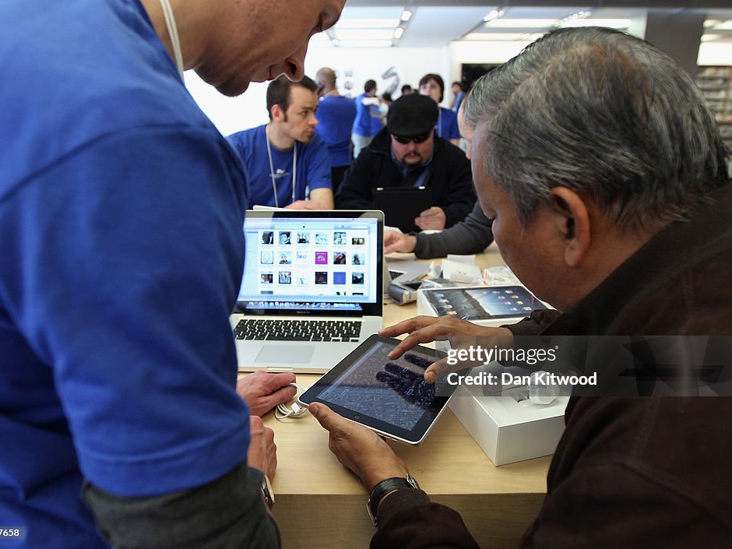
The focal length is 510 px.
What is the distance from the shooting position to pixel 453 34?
10148mm

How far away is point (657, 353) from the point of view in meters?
0.58

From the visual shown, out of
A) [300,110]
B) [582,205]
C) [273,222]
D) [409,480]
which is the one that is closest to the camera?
[582,205]

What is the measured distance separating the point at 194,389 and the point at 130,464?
7cm

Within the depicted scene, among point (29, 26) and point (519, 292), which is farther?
point (519, 292)

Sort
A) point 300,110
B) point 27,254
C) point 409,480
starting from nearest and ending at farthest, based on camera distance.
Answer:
1. point 27,254
2. point 409,480
3. point 300,110

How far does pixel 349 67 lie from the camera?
37.9ft

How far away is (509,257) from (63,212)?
55 cm

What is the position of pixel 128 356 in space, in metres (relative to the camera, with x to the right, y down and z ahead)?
(-0.17, 0.06, 0.37)

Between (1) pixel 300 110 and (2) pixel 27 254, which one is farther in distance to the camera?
(1) pixel 300 110

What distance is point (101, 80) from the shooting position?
0.37 m

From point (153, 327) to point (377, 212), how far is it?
3.49 ft

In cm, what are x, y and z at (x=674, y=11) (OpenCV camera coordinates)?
(364, -311, 609)

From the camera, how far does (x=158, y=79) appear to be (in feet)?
1.31

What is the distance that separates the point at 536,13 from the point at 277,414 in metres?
8.00

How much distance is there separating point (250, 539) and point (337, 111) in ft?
15.6

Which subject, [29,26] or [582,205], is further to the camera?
[582,205]

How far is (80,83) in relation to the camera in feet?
1.20

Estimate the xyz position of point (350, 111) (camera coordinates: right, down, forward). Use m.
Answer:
(-0.15, -1.59, 4.99)

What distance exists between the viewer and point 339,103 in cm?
492

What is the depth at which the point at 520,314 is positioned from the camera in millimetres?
1313

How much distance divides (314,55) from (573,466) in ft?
39.7

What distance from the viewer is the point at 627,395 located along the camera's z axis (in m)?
0.57
